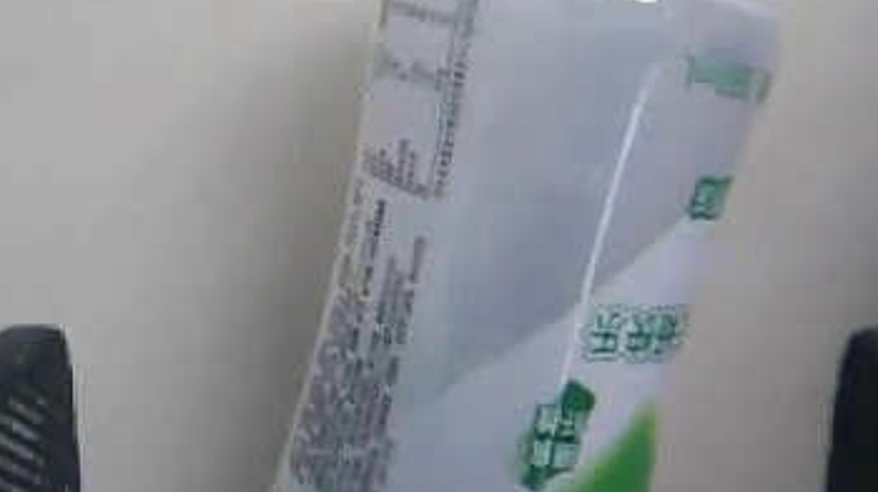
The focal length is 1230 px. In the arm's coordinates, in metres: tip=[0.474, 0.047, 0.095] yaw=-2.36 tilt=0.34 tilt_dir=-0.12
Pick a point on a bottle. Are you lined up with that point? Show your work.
Bottle: pixel (505, 277)
Spot straight below the gripper: (534, 284)
Error right in the picture: about -0.004 m
Error up in the picture: about 0.001 m
Picture right, in the arm's axes = (cos(yaw), sin(yaw)) = (cos(-2.36), sin(-2.36)) = (-0.710, -0.704)
Picture up, in the arm's axes = (-sin(yaw), cos(yaw)) = (0.704, -0.710)
Move = error right * picture right + error up * picture up = -0.004 * (-0.710, -0.704) + 0.001 * (0.704, -0.710) = (0.004, 0.002) m
Goal = tip + move = (0.474, 0.047) + (0.004, 0.002) = (0.478, 0.049) m
Length of the move = sqrt(0.004^2 + 0.002^2) = 0.004 m
Lined up (within 0.02 m)? 0.004 < 0.02, so yes
